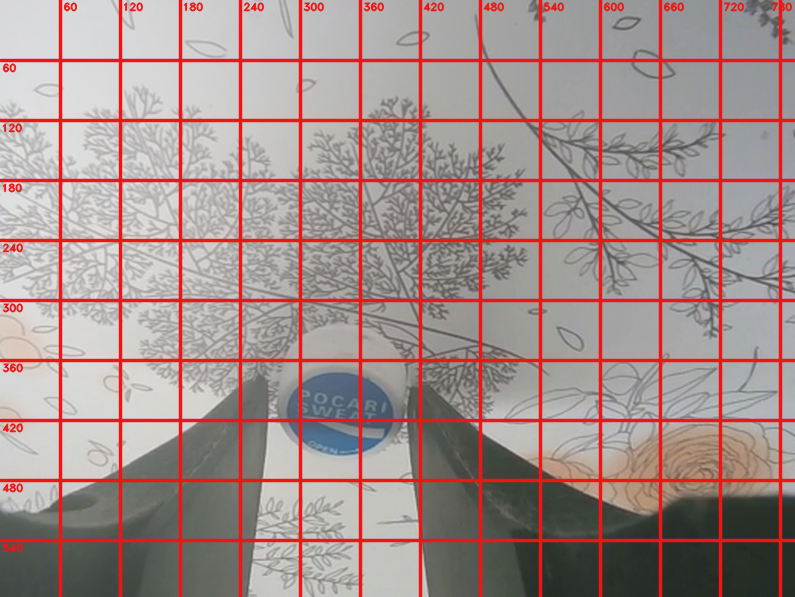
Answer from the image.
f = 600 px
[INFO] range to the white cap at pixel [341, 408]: 13.2 centimetres
